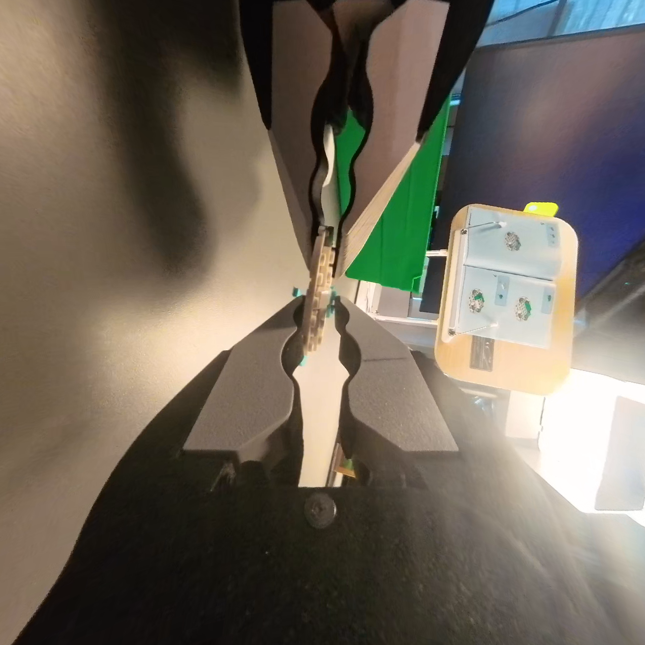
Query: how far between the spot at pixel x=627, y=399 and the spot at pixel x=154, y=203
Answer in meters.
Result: Around 0.616 meters, point to point.
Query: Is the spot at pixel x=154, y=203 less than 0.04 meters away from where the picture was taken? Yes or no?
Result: No.
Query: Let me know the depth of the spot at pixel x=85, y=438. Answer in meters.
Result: It's roughly 0.092 meters from the lens.
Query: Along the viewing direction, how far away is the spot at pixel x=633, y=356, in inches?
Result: Maybe 112.4 inches.
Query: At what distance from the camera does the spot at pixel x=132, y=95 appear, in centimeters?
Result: The spot at pixel x=132, y=95 sits about 9.0 centimeters away.
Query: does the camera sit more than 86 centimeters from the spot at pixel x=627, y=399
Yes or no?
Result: No.
